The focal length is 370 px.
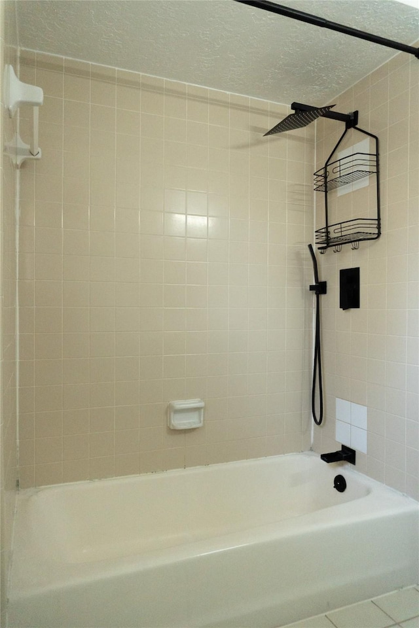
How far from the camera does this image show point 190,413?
2.07 meters

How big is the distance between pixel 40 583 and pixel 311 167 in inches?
95.9

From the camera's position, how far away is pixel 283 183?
227 centimetres

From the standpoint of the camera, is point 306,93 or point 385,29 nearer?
point 385,29

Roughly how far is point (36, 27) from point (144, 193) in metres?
0.82

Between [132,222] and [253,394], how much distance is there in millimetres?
1209

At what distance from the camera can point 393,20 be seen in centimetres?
156

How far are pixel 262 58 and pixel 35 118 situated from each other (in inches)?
44.1

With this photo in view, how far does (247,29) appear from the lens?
161 cm

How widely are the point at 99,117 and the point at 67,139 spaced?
0.68 ft

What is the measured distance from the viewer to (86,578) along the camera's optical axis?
1190 millimetres

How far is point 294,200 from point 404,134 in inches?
27.5

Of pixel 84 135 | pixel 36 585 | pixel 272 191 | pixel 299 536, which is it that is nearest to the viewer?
pixel 36 585

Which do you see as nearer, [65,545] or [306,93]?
[65,545]

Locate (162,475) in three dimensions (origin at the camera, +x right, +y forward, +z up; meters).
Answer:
(-0.26, 2.00, -0.88)

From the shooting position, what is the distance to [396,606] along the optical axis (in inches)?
60.4

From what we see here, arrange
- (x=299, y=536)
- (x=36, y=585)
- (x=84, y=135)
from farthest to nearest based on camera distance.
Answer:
(x=84, y=135) → (x=299, y=536) → (x=36, y=585)

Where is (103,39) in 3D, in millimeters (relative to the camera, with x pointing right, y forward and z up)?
(-485, 1696, 1260)

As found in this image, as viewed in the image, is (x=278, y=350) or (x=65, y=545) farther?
(x=278, y=350)

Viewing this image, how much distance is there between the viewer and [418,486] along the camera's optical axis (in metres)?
1.67

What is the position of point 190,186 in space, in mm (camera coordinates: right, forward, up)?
(-104, 2066, 712)

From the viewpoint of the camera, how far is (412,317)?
1.70 m

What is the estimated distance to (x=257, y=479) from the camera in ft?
7.10
